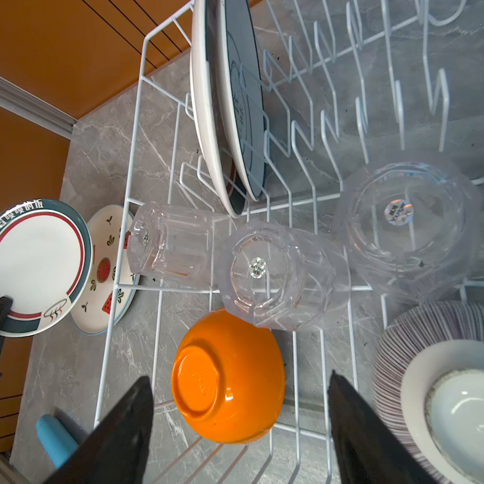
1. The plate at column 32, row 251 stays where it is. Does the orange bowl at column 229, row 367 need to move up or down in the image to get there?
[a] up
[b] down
[a]
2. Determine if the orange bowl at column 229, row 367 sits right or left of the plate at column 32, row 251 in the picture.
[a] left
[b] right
[b]
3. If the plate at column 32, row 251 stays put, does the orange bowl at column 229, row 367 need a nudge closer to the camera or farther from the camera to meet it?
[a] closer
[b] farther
[b]
